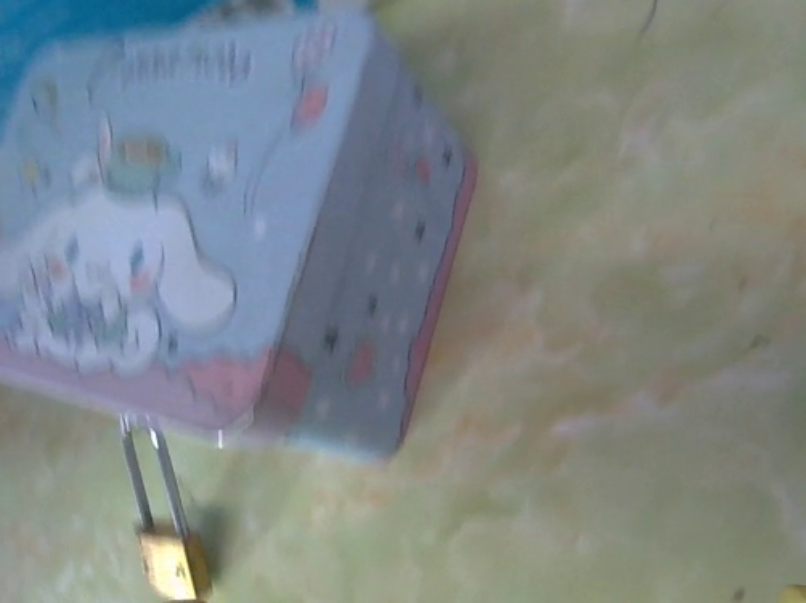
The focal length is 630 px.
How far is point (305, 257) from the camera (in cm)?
16.3
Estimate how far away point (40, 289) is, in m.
0.209
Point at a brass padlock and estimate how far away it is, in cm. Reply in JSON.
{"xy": [175, 566], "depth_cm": 23.1}
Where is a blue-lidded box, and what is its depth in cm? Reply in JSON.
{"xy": [211, 242], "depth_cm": 17.9}
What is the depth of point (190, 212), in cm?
18.5
